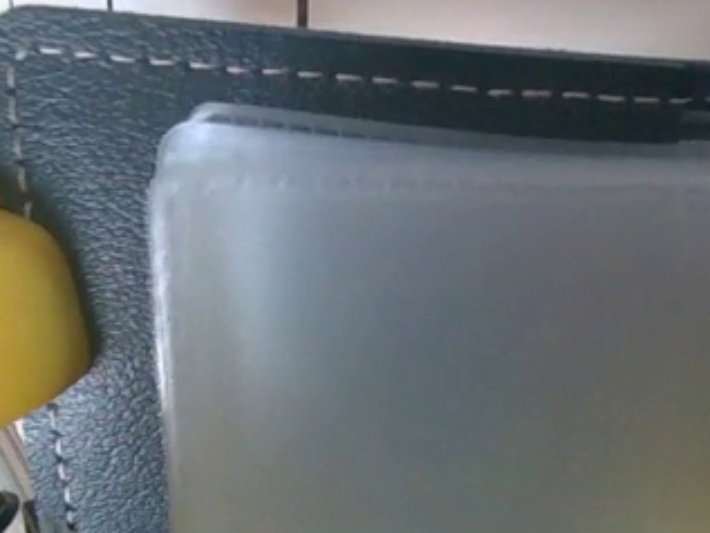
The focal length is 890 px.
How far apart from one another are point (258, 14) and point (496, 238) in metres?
0.127

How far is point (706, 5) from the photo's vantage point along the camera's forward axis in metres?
0.089

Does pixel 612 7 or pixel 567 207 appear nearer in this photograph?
pixel 567 207

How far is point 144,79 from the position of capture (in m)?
0.073

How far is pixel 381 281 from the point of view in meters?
0.061

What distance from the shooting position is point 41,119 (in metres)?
0.077

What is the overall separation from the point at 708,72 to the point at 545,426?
0.030m

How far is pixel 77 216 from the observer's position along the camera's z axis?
0.079m

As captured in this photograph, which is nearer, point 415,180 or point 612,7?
point 415,180

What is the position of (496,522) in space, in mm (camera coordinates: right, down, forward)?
(11, 20, 68)

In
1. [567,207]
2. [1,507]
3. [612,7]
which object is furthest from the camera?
[1,507]

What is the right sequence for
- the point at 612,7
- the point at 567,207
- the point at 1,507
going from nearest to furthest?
the point at 567,207 → the point at 612,7 → the point at 1,507

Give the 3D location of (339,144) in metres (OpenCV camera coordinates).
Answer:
(-0.001, -0.008, 0.061)

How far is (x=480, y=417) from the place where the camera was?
2.53 inches

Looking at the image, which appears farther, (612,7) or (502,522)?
(612,7)

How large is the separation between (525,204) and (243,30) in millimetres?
26

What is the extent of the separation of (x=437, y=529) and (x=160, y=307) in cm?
2.7

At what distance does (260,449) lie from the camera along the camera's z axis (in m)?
0.066

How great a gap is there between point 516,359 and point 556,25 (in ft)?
0.197

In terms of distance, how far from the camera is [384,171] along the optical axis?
59 millimetres

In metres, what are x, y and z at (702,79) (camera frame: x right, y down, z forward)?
(0.027, -0.014, 0.065)

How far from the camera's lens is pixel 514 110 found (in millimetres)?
67
